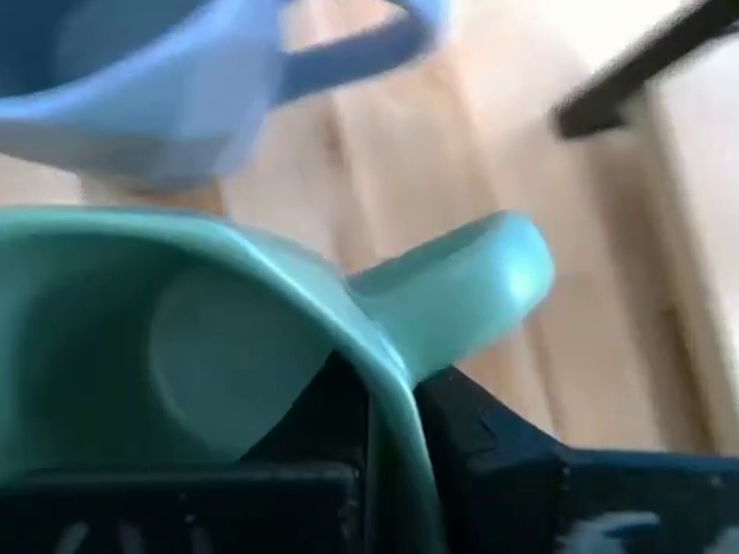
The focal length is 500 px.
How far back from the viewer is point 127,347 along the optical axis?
11.7 cm

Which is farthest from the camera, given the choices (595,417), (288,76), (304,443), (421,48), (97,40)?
(595,417)

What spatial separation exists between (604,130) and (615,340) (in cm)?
7.3

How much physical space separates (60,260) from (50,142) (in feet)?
0.063

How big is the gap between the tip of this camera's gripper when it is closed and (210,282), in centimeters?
4.6

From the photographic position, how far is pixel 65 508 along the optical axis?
0.109ft

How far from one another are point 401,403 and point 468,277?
25 millimetres

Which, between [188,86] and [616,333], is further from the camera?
[616,333]

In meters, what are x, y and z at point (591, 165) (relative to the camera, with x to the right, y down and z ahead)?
(0.078, -0.039, 0.181)

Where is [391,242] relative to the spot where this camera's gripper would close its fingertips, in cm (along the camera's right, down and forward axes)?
(0.5, -3.0, 6.1)

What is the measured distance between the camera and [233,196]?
6.43 inches

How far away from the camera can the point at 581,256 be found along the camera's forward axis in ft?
0.589

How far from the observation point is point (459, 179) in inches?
6.86

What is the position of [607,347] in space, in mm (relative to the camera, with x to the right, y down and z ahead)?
(82, 24, 180)

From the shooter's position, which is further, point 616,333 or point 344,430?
point 616,333

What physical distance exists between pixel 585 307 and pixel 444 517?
13.2cm

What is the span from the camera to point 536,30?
0.179 metres

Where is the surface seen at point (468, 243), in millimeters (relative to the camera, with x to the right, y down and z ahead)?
(16, -6, 85)

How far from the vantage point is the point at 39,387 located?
0.096 metres

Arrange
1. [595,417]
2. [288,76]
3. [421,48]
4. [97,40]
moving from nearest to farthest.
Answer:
[421,48], [288,76], [97,40], [595,417]

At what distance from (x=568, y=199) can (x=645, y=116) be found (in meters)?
0.044

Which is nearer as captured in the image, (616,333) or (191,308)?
(191,308)

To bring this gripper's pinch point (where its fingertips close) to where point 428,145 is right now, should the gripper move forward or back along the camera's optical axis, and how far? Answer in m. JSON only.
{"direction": "forward", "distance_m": 0.063}

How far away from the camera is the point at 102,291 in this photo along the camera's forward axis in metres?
0.099

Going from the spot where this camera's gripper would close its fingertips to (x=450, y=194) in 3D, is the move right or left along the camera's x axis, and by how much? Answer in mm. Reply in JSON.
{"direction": "right", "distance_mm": 25}

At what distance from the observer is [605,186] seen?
18.1cm

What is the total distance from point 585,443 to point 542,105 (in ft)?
0.390
